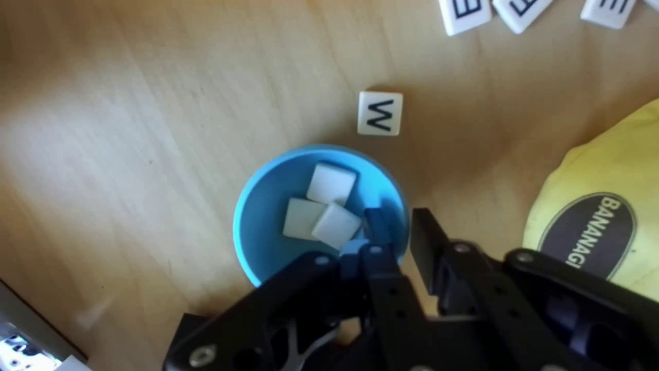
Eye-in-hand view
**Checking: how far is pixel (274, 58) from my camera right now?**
15.9 cm

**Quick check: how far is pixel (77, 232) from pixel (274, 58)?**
12.5 cm

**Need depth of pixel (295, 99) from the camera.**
16.5 cm

